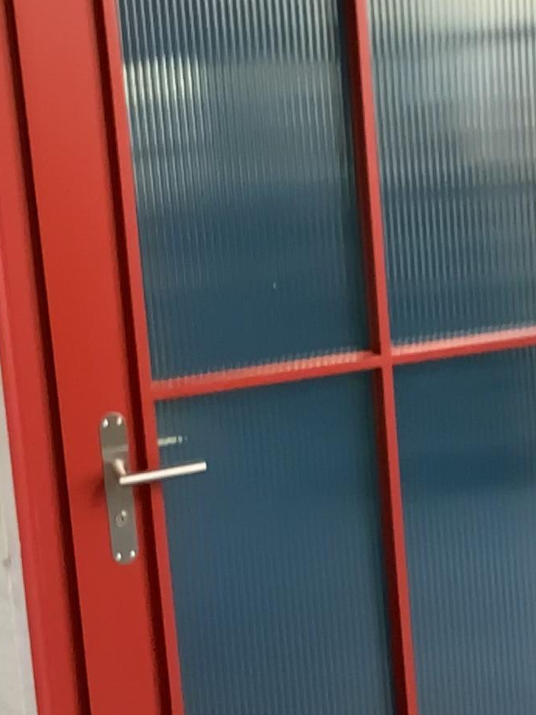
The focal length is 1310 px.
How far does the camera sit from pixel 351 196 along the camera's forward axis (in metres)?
2.04

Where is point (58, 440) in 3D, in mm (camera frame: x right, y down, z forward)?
(-312, 123, 1972)

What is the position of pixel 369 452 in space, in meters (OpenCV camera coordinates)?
(0.16, 0.15, 2.13)

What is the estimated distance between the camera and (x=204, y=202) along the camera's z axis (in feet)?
6.49

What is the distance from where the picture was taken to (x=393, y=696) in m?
2.18

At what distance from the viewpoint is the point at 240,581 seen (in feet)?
6.87

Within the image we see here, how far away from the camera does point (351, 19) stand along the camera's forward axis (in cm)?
198

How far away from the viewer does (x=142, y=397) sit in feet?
6.44

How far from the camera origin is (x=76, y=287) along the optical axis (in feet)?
6.33

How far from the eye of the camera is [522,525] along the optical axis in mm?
2199

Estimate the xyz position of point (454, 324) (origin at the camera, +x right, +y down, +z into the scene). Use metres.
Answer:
(0.31, -0.05, 2.17)

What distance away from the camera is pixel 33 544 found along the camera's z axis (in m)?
1.99
